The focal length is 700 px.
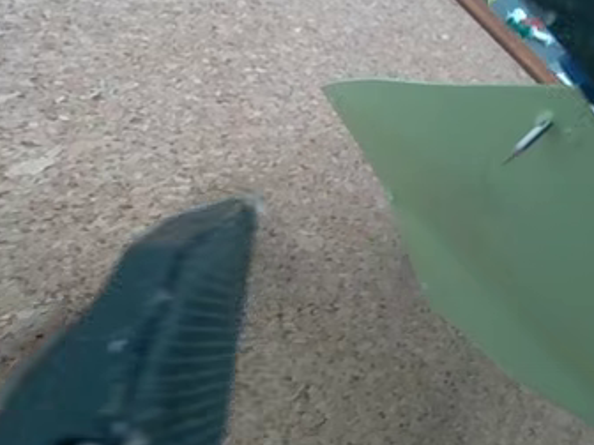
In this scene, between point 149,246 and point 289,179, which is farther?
point 289,179

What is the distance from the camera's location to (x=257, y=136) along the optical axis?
0.173m

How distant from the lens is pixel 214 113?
0.171 metres

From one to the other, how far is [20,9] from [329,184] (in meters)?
0.080

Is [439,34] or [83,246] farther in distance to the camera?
[439,34]

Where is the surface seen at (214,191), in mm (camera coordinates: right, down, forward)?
(-17, -7, 154)

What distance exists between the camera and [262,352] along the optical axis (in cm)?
13.5

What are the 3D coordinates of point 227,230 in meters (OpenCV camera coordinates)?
(-0.009, 0.001, 0.101)

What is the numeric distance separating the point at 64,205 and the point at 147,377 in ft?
0.244

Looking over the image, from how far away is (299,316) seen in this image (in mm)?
144

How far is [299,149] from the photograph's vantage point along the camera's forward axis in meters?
0.177

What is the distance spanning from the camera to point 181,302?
3.03 inches

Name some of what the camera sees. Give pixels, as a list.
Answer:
- green note [548, 242]

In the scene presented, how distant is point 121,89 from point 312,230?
5.3 centimetres

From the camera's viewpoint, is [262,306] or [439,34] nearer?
[262,306]

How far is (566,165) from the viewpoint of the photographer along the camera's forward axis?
0.074m

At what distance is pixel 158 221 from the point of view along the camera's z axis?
0.468 feet

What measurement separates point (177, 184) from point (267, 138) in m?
0.032
